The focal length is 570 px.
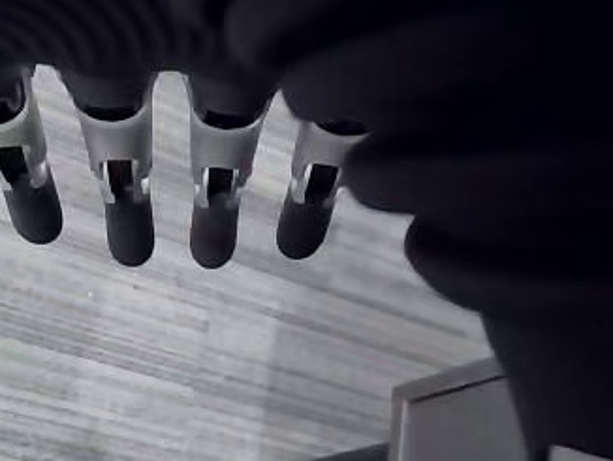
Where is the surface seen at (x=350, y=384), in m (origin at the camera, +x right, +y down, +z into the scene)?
(0.056, 0.193, 0.699)

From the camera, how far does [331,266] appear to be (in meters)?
0.755

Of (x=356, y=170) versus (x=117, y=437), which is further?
(x=117, y=437)

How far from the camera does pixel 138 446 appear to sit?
0.549m

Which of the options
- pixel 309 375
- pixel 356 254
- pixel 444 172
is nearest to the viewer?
pixel 444 172

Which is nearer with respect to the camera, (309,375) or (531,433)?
(531,433)

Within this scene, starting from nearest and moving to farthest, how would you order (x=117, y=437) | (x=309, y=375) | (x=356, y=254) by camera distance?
1. (x=117, y=437)
2. (x=309, y=375)
3. (x=356, y=254)

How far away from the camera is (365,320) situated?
74.7 centimetres

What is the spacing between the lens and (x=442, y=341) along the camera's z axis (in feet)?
2.604

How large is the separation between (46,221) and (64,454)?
451 mm

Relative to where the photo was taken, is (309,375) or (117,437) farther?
(309,375)

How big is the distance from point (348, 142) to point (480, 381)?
0.285 metres

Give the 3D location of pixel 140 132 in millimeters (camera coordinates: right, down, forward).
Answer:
(-42, -24, 146)

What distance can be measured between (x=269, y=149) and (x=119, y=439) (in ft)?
1.383

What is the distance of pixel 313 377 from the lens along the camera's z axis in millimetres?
678

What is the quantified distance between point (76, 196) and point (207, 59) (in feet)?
1.953

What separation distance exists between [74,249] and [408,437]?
0.403 meters

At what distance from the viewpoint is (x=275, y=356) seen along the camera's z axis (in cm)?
66.5

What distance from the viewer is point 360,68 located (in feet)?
0.182

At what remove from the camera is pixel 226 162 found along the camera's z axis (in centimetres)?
15.3

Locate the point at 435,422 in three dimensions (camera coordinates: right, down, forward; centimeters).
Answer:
(9.0, 13.4, 39.2)

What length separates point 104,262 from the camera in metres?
0.610

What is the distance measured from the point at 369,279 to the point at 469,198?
0.724 meters
